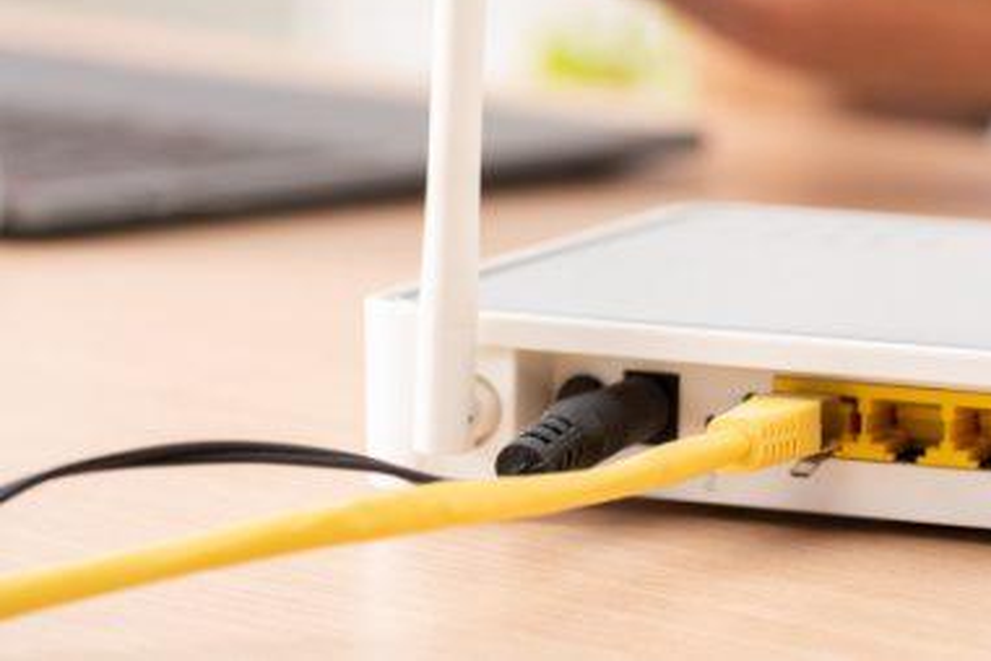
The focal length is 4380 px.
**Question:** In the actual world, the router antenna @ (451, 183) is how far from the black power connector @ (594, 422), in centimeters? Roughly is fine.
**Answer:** 4

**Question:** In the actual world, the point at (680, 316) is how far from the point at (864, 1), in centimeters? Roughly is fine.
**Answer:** 31

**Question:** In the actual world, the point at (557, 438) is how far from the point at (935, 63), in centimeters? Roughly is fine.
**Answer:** 36

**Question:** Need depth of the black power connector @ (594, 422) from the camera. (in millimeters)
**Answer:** 614

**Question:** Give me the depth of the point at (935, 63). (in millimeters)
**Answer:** 957

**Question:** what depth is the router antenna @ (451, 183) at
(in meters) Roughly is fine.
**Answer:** 0.61

